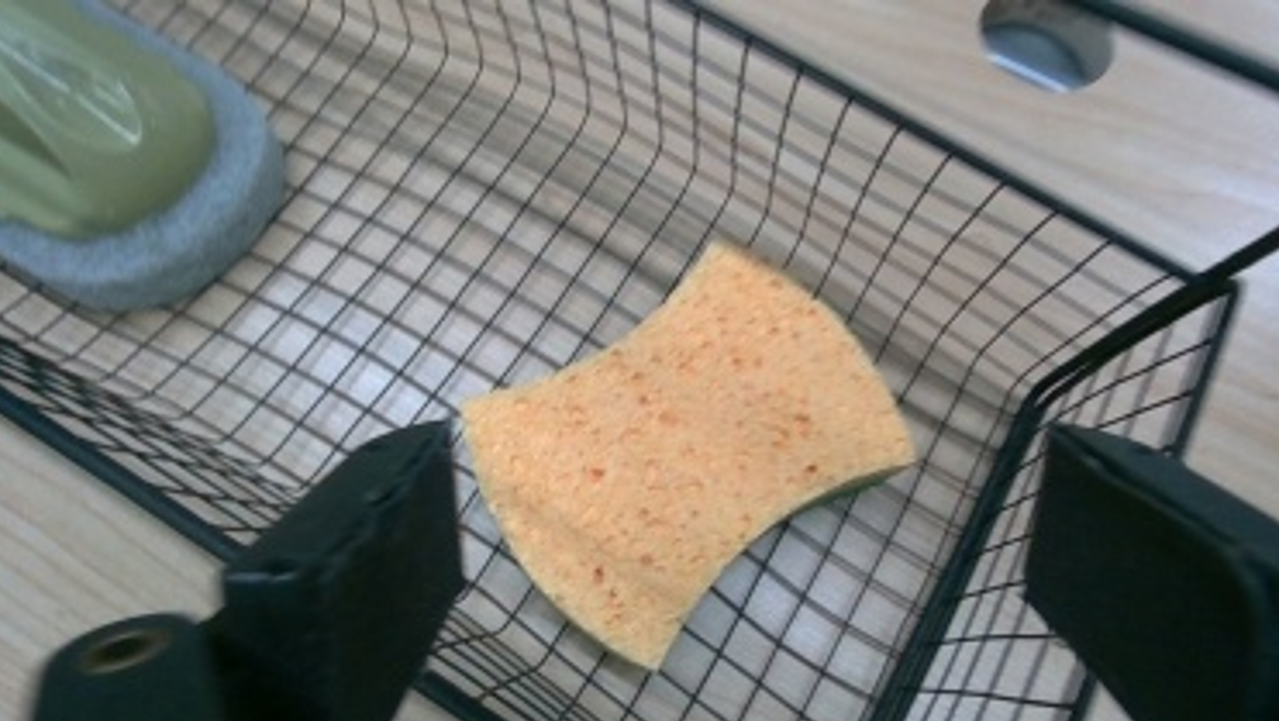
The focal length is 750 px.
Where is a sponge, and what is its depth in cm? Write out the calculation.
Position in the image: (646, 457)
Endpoints: (525, 564), (833, 314)
Size in pixels = √((833 - 525)² + (564 - 314)²) = 397 px
Real size ≈ 9.9 cm
Distance = focal length · real size / size in pixels = 750 · 9.9 / 397 = 18.7 cm
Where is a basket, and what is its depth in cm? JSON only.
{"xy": [536, 143], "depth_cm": 24.2}
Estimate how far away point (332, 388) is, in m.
0.21
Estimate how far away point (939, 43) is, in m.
0.27
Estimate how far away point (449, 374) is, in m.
0.21
